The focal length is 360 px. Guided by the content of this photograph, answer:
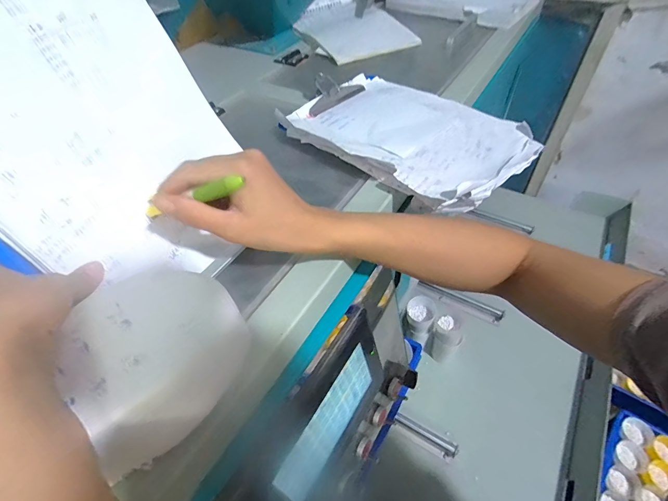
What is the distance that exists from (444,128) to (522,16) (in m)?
0.481

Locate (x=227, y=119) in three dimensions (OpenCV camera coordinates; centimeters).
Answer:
(-16.1, -19.8, 54.0)

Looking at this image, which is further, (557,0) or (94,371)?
(557,0)

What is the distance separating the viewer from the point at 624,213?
1072mm

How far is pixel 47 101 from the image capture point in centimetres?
27.3

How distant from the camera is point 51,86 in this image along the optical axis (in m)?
0.275

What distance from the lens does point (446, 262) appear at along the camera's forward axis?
33.3 cm

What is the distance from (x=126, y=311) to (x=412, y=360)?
0.608 m

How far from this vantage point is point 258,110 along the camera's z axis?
55.5cm

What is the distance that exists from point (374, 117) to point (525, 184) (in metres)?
1.257

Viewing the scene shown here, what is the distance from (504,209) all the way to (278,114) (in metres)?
1.039

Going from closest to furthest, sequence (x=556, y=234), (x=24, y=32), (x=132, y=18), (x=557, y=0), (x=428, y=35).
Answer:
(x=24, y=32), (x=132, y=18), (x=428, y=35), (x=557, y=0), (x=556, y=234)

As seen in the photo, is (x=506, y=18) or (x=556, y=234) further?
(x=556, y=234)

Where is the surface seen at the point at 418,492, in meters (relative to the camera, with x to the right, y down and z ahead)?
(0.163, 0.470, 0.692)

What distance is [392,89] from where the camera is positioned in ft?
1.809

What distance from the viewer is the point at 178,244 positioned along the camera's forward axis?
336 mm

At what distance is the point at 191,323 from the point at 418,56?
85.5 cm

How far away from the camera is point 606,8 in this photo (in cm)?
101.6

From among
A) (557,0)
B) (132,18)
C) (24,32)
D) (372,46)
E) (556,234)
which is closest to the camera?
(24,32)

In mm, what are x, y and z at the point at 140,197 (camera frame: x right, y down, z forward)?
(-177, -49, 326)

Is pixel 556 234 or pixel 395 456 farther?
pixel 556 234

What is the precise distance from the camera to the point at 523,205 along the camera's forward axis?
122.1cm

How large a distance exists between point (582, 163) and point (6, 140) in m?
1.676
